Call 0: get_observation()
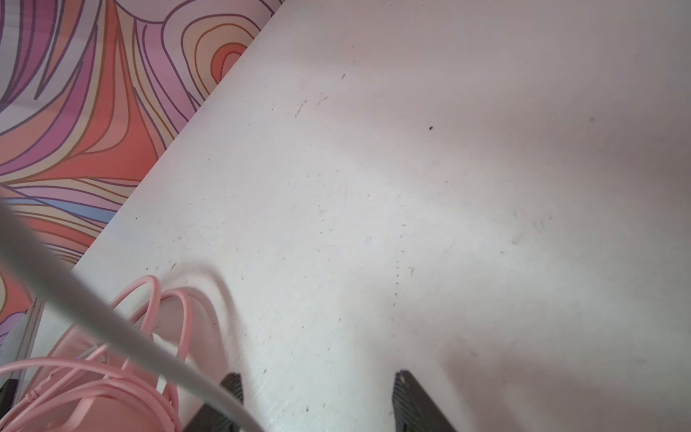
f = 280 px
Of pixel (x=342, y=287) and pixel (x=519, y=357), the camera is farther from pixel (x=342, y=287).
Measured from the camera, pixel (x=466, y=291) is 12.8 centimeters away.
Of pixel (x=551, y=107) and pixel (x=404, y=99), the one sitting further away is pixel (x=404, y=99).
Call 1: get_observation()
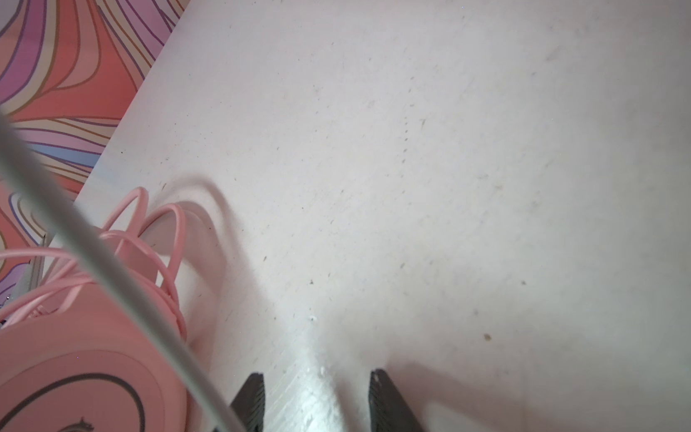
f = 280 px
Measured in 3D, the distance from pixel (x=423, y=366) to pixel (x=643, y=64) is 10.9 centimeters.
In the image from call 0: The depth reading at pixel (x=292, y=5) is 48.4 centimeters.
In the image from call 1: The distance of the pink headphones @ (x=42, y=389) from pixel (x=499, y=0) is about 23.4 centimeters.
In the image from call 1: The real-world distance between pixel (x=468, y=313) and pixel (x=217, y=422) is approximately 7.9 centimeters.
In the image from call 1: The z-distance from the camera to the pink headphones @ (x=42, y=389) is 9.1 centimeters.
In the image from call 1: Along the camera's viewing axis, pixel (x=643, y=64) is 9.5 centimeters out.
